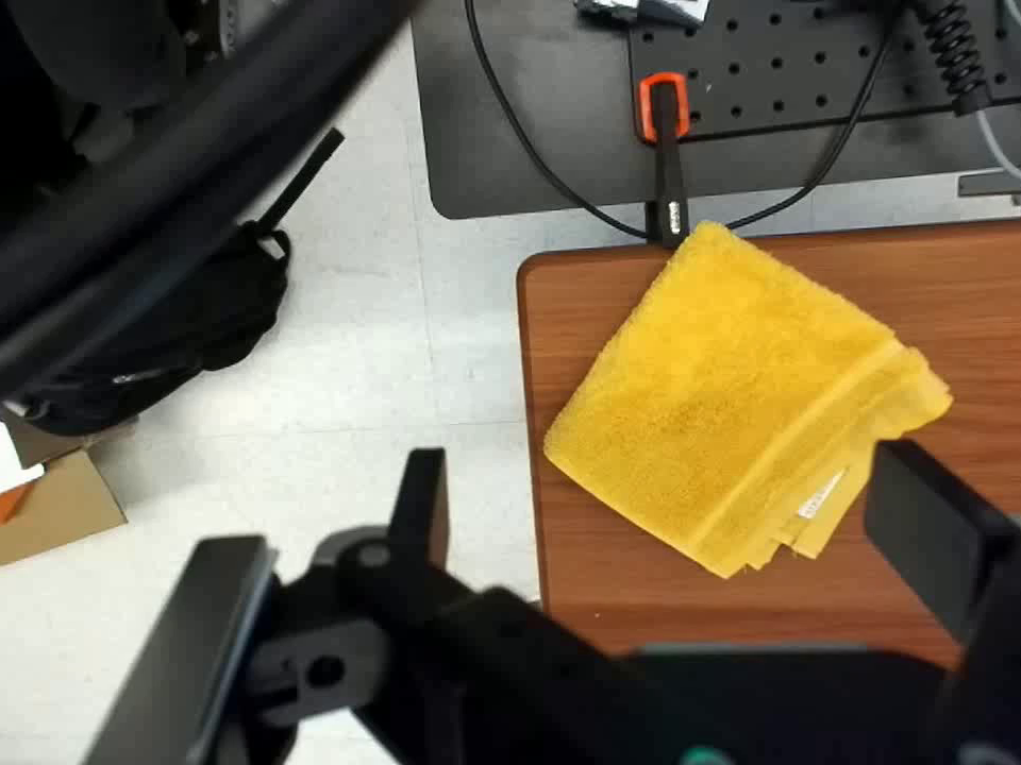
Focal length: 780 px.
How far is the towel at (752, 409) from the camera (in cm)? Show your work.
Real size ≈ 17.8 cm
Opposite edges: (658, 538), (838, 293)
Size in pixels = √((838 - 658)² + (538 - 293)²) = 304 px
Distance from the camera = focal length · real size / size in pixels = 780 · 17.8 / 304 = 45.7 cm
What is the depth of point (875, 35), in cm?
49.6
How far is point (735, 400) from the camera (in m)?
0.46
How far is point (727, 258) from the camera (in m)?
0.45
